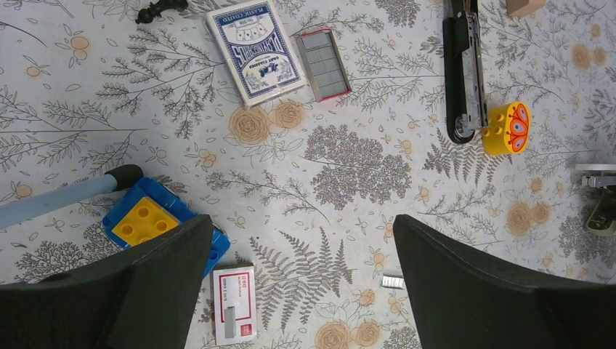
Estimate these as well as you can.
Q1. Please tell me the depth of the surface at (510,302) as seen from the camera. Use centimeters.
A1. approx. 6.5 cm

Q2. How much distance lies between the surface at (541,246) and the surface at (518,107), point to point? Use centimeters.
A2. approx. 19.5 cm

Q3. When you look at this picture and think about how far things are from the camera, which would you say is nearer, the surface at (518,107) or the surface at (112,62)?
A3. the surface at (112,62)

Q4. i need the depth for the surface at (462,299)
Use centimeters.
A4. approx. 8.5 cm

